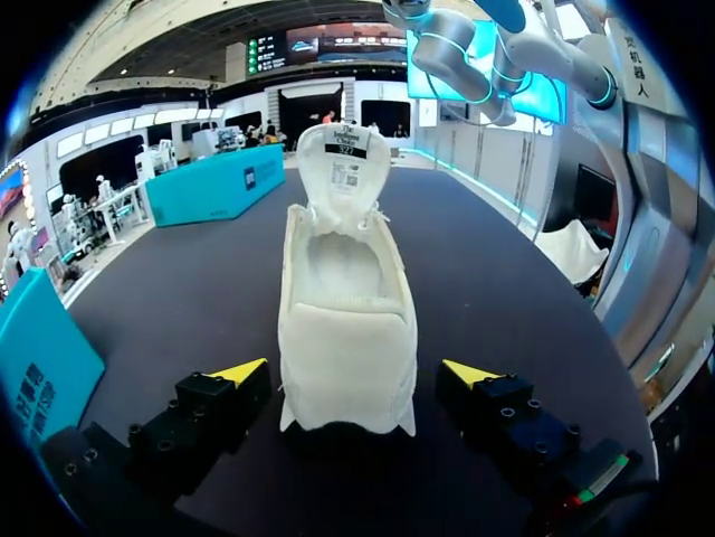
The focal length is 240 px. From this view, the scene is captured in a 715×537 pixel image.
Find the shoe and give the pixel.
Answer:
(346, 326)

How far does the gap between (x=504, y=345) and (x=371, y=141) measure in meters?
0.221

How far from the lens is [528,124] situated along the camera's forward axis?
7.538 feet

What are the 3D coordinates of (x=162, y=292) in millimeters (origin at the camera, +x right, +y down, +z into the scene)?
(-281, 27, 260)

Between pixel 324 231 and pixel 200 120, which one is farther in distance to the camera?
pixel 200 120

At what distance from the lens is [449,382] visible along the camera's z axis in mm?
87

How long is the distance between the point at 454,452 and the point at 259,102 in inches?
315.37

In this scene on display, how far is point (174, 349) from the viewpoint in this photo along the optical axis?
185 mm

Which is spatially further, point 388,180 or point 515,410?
point 388,180

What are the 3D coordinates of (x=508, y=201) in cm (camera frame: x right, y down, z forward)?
(256.9, -120.8, 322.4)

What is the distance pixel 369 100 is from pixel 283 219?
271.18 inches

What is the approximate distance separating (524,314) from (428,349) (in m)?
0.139

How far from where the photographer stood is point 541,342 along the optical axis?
0.189 m

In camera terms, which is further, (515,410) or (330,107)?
(330,107)

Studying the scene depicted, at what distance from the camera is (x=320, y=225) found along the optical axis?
0.194m

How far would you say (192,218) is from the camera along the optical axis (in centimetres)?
47.5

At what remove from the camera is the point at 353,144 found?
0.533ft

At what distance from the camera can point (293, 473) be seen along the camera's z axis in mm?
110
